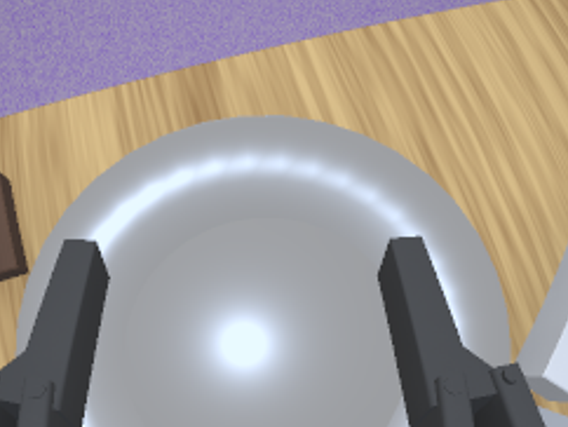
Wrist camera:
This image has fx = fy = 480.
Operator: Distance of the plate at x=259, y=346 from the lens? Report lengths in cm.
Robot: Approximately 24.0 cm.
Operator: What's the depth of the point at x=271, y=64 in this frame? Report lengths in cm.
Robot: Approximately 28.8 cm.
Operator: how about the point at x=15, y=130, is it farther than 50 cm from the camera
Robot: No.
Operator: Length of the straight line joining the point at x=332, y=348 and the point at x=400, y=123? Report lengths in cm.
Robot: Approximately 13.9 cm.
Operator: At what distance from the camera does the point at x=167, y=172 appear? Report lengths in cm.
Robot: Approximately 24.8 cm.
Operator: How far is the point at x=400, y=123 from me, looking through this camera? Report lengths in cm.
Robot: Approximately 28.5 cm.
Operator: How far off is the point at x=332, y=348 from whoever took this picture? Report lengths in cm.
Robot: Approximately 24.3 cm.
